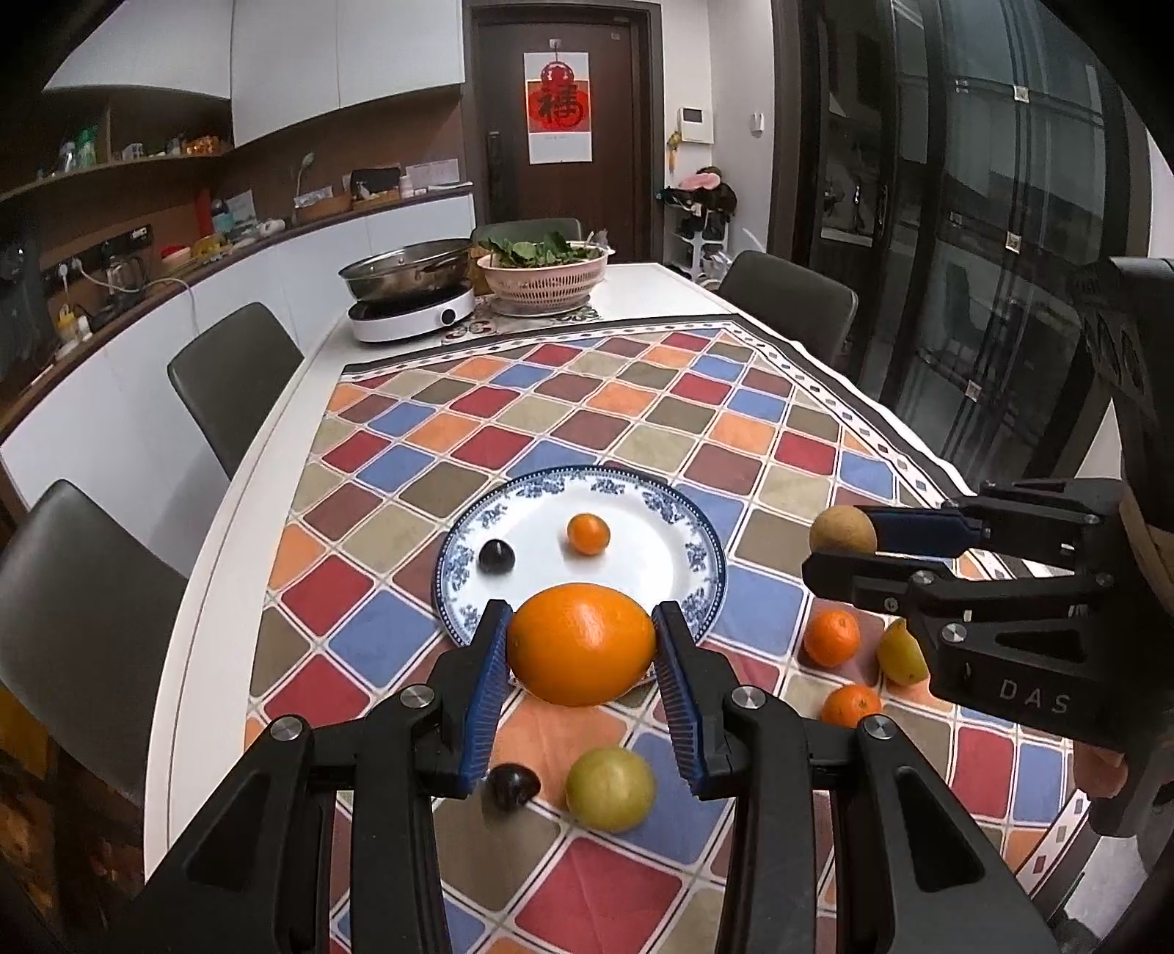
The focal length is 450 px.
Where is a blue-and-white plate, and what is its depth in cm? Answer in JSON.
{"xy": [662, 555], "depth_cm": 35.2}
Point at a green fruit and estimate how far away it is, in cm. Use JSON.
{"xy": [609, 783], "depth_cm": 19.0}
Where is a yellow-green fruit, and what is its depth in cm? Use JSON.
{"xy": [899, 654], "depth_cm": 23.3}
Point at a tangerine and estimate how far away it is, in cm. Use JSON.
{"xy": [580, 643], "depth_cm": 9.5}
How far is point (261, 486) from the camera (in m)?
0.444
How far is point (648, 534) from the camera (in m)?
0.369
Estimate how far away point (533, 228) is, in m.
1.218
